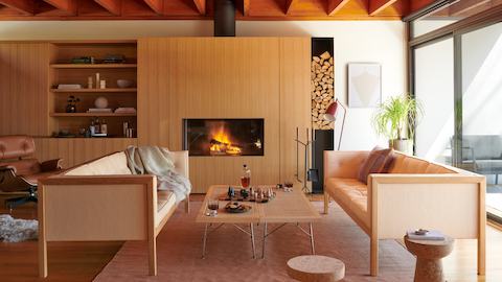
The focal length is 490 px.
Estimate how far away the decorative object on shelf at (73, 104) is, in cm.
702.0
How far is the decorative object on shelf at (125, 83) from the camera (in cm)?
681.4
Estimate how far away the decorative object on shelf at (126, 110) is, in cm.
674.2
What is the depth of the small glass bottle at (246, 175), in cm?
441.0
